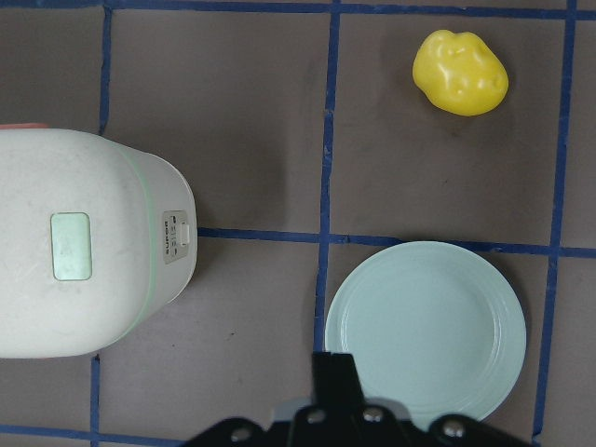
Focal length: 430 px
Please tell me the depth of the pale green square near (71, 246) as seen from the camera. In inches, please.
about 11.2 inches
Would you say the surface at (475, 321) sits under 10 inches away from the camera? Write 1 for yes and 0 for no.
0
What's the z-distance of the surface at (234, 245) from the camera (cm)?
about 46.8 centimetres
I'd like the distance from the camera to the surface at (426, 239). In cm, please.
about 45.6 centimetres
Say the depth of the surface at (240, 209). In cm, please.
about 46.6 centimetres
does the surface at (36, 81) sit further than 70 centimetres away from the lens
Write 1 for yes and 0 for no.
0
